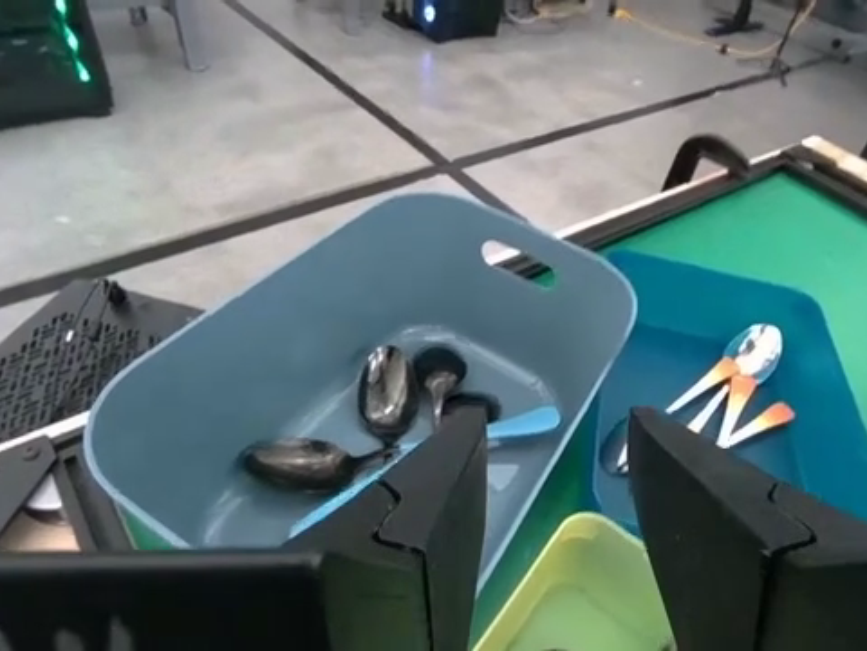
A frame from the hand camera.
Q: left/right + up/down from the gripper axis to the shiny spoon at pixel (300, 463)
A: The alignment correction needed for the shiny spoon at pixel (300, 463) in gripper coordinates is 13.0 centimetres left and 13.5 centimetres down.
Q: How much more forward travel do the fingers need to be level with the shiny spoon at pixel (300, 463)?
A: 19.8 centimetres from the fingertips.
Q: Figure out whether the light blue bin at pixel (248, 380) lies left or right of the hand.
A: Pretty sure it's left.
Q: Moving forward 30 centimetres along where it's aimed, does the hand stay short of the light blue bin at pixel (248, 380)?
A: nope
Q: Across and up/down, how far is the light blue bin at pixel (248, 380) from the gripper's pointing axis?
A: Move the gripper 15.5 centimetres left and 8.3 centimetres down.
